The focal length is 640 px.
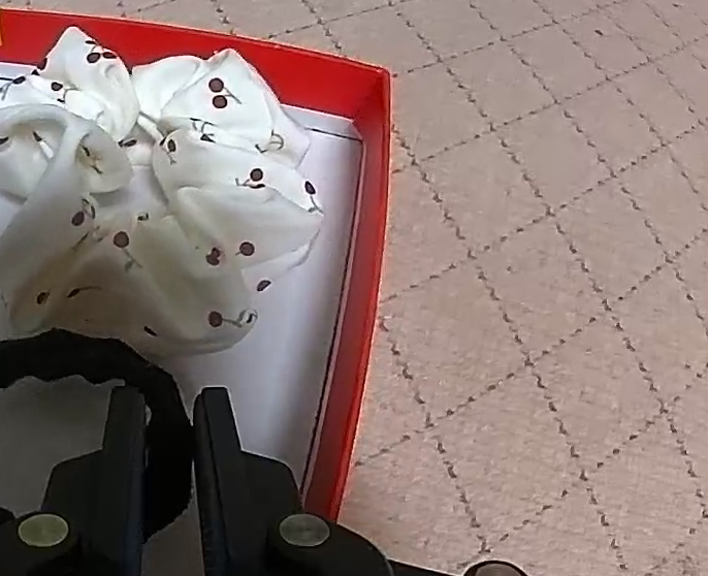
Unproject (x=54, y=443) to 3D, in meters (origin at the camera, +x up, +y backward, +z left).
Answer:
(-0.036, -0.129, 0.066)

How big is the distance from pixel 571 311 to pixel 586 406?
2.8 cm

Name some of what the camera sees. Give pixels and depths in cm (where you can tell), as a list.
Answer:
- white cherry-print scrunchie (152, 190): 13.3 cm
- white floor (291, 349): 15.0 cm
- black hair tie (28, 391)

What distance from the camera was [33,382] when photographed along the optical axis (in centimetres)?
13.4

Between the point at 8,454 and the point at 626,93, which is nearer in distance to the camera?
the point at 8,454

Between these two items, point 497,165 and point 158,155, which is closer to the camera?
point 158,155

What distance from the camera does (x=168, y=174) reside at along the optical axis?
0.137m

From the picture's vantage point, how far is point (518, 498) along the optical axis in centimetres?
15.0

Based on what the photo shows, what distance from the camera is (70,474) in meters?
0.085

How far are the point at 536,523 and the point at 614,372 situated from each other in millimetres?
49

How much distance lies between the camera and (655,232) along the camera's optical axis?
0.196m

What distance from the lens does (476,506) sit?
0.147 metres

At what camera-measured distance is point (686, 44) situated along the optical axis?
25.6 centimetres

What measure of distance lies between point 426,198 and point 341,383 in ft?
0.239

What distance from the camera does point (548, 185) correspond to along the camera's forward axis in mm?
197

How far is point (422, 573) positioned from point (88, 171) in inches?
3.76

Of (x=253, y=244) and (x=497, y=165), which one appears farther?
(x=497, y=165)

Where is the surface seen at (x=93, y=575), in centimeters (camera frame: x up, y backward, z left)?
(-3.6, -6.8, 3.0)
